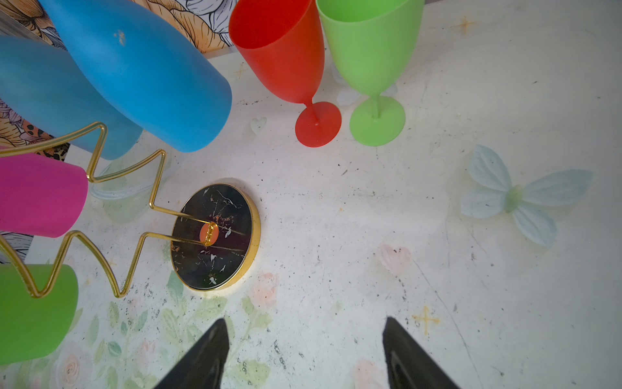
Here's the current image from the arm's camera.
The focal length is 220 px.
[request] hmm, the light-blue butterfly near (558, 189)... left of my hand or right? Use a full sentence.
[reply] To center on the light-blue butterfly near (558, 189), the arm must translate right.
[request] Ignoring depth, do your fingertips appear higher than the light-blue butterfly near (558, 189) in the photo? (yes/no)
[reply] No.
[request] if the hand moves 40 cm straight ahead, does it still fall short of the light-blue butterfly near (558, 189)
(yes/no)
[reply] no
